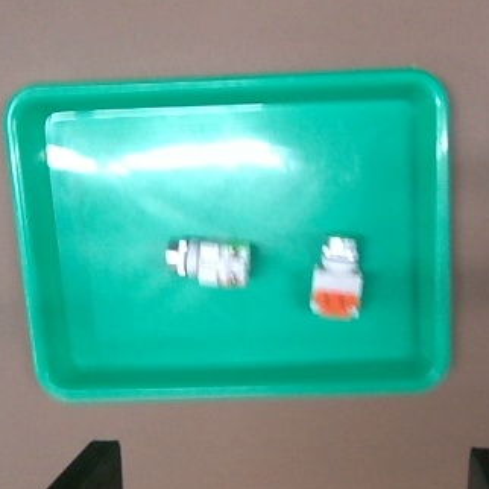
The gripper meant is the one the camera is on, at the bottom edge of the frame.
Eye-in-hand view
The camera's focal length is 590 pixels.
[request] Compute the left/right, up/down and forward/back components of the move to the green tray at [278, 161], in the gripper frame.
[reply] left: 3.3 centimeters, up: 11.2 centimeters and forward: 31.6 centimeters
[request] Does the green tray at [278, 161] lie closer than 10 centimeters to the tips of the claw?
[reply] no
